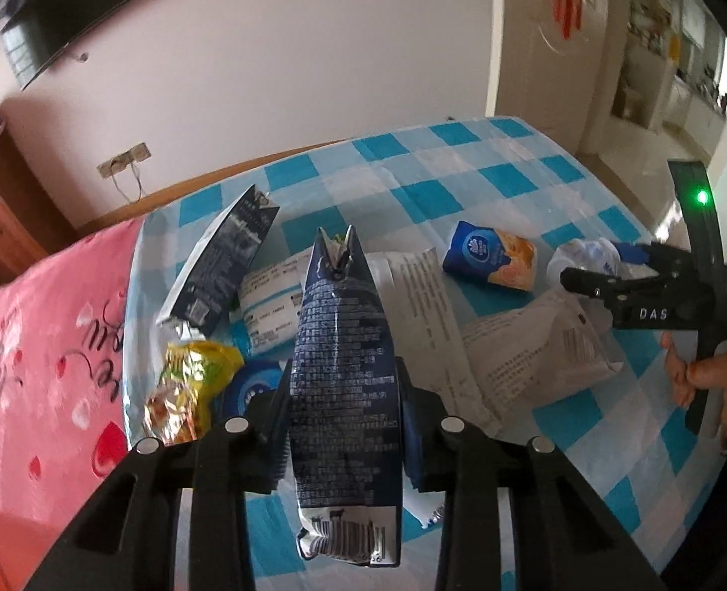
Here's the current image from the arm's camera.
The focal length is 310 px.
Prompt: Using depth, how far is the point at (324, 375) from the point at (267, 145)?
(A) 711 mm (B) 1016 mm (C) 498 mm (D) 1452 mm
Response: D

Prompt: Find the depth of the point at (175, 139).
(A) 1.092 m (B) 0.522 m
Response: A

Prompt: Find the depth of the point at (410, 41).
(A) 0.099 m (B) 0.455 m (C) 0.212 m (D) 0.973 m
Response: D

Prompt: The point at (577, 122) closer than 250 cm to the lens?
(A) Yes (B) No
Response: A

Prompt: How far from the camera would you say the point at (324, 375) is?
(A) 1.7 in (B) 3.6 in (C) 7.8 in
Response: B

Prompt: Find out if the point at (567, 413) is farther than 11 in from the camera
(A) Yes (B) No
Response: B

